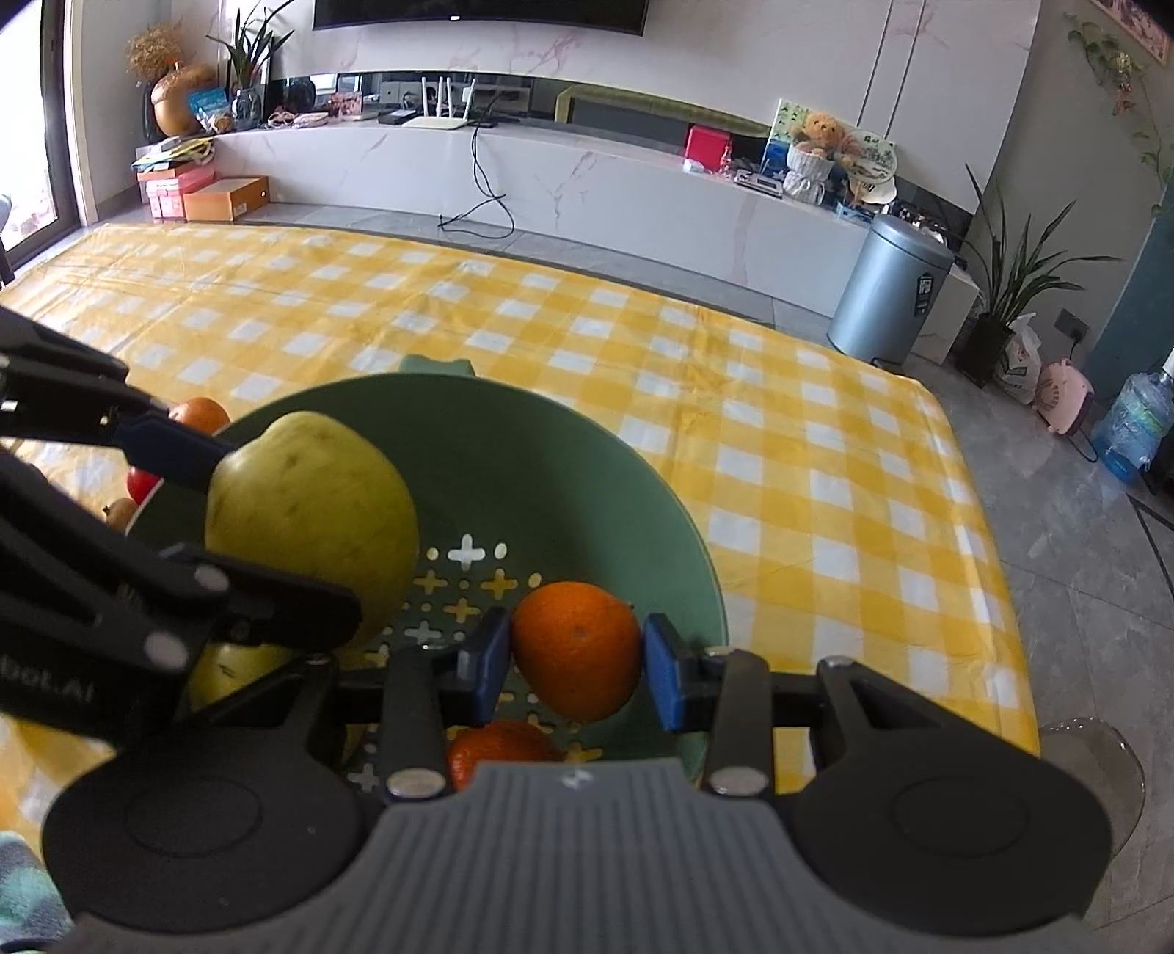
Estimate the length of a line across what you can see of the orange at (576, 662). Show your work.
Actual size ≈ 3.7 cm
Endpoints: (576, 583), (576, 720)
Apparent size = 720 − 583 = 137 px
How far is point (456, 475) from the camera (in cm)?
23.3
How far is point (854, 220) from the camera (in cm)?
135.5
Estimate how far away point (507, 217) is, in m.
1.576
